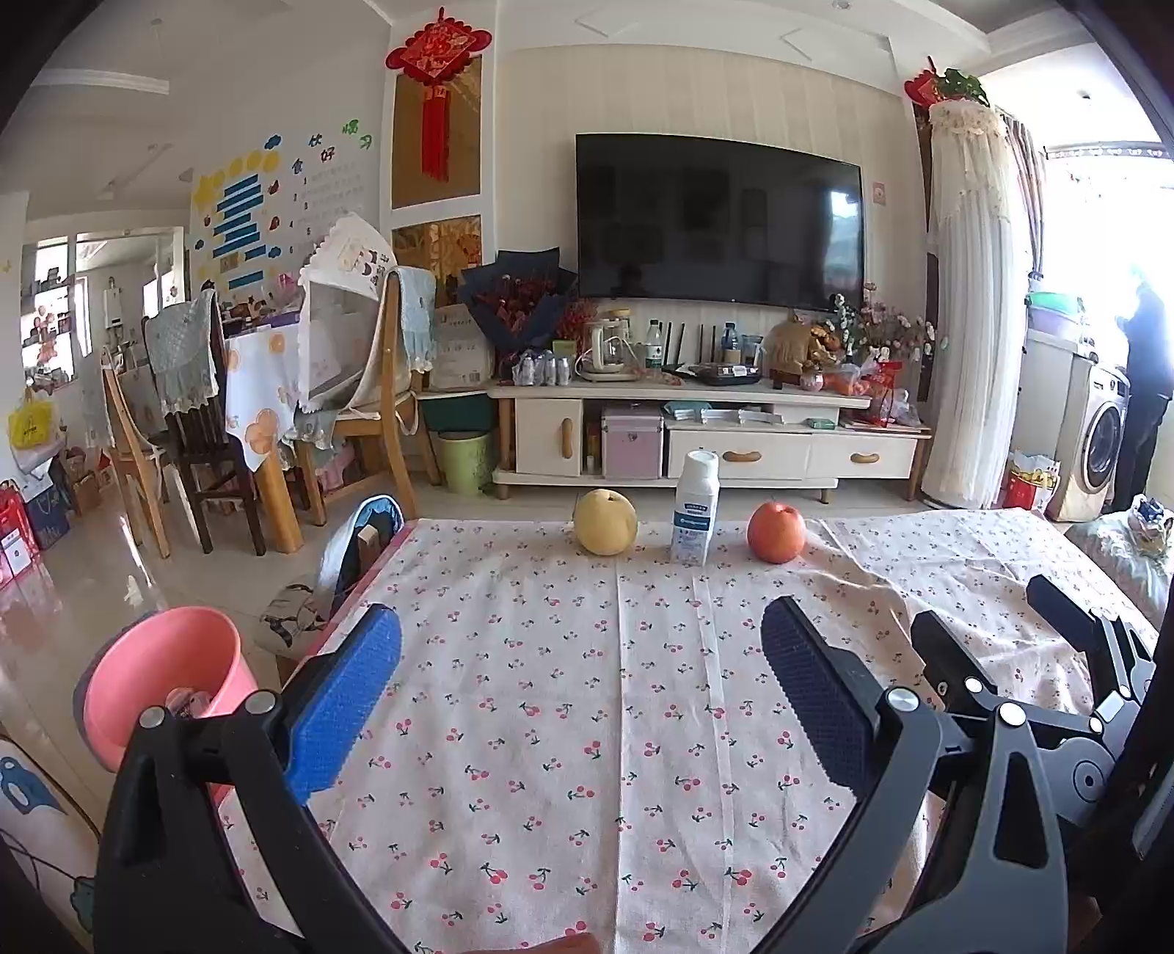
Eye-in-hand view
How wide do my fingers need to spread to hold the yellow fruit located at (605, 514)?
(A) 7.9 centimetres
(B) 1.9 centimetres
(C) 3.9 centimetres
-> (A)
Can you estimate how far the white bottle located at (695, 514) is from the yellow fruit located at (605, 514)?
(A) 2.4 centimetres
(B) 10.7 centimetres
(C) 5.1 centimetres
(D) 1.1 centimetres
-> (B)
